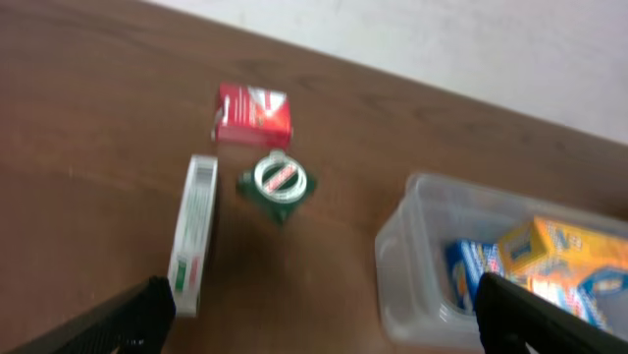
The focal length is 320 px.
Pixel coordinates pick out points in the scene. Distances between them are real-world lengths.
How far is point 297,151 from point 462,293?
0.800ft

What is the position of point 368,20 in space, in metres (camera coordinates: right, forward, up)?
(0.085, 0.519, 0.258)

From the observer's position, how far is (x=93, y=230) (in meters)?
0.27

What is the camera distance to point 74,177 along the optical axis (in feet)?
0.97

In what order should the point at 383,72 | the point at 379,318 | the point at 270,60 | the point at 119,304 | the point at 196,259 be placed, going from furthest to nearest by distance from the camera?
the point at 383,72 → the point at 270,60 → the point at 379,318 → the point at 196,259 → the point at 119,304

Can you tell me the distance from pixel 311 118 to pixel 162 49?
0.755 feet

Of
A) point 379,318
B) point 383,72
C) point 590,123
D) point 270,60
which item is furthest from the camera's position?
point 590,123

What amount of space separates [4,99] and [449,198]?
1.505ft

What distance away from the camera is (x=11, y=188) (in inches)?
10.79

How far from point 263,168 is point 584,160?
65.3 cm

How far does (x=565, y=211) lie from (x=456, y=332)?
0.623 ft

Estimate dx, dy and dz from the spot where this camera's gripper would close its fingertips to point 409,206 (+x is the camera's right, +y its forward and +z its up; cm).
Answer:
(8.2, 18.3, 0.9)

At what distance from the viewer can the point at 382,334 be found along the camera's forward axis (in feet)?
0.97

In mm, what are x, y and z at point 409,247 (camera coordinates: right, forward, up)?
(77, 265, -57)

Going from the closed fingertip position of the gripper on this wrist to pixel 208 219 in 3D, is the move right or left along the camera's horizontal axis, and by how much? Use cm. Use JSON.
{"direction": "left", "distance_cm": 8.6}

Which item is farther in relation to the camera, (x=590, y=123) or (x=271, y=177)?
(x=590, y=123)

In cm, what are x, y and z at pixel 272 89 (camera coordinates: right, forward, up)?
(-6.5, 46.3, 12.8)

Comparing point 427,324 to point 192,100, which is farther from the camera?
point 192,100

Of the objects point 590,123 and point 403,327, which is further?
point 590,123

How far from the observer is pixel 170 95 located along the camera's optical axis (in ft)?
1.30

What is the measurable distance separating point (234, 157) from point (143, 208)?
0.361ft

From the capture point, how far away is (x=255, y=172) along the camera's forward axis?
334 mm

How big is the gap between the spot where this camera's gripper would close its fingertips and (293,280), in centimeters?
21.7

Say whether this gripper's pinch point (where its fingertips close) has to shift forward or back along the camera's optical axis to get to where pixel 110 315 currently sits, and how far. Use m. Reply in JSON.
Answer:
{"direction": "back", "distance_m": 0.027}

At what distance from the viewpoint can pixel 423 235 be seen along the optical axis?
257 millimetres

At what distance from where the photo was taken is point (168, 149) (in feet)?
1.14

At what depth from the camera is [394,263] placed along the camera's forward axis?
28.9 cm
